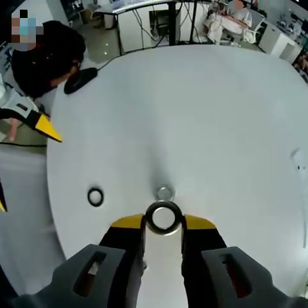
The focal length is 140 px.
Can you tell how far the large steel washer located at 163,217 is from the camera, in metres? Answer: 0.199 metres
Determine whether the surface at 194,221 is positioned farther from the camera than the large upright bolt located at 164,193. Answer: no
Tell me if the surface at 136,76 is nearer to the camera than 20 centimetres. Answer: no
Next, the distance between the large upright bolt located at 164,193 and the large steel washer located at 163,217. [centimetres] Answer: 7.6 centimetres
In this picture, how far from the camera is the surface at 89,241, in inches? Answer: 7.5 inches
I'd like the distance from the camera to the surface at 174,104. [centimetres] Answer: 26.2 centimetres
